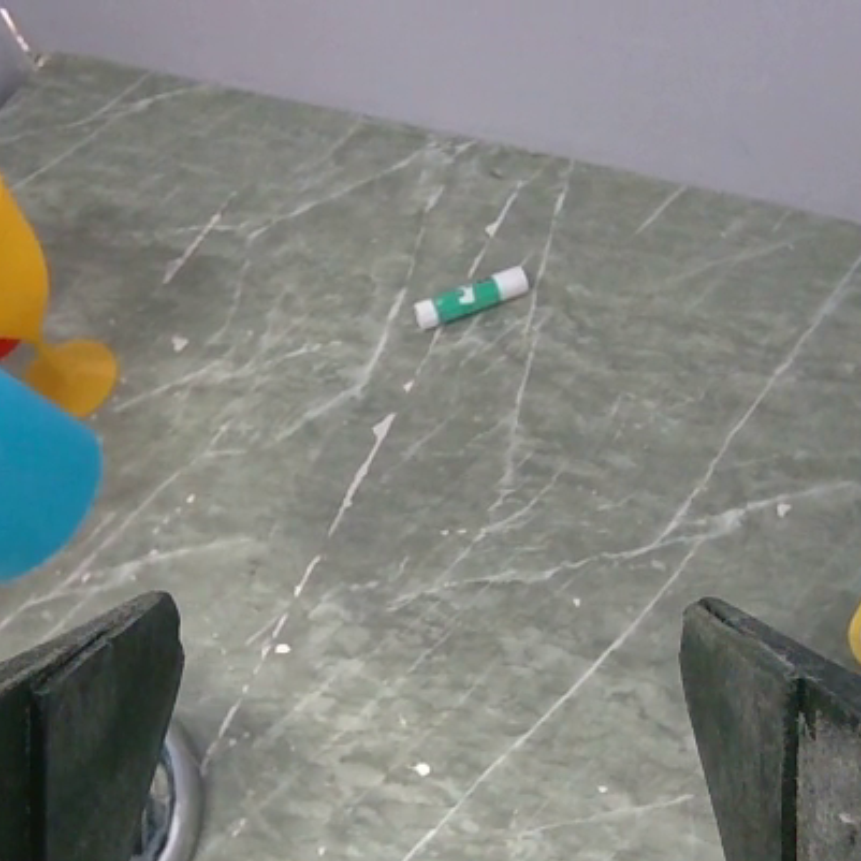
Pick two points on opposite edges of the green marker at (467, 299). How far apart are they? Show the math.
True span ≈ 8.3 cm
Endpoints: (418, 318), (526, 278)
Span in the image = sqrt((526 - 418)^2 + (318 - 278)^2) = 115 px
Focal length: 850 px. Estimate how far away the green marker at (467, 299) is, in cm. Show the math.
Distance from the camera = focal length * true span / span in the image = 850 * 8.3 / 115 = 61.3 cm
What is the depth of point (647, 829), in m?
0.440
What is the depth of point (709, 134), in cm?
60.9
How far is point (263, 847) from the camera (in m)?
0.453
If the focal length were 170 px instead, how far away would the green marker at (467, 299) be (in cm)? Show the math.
Distance from the camera = focal length * true span / span in the image = 170 * 8.3 / 115 = 12.3 cm
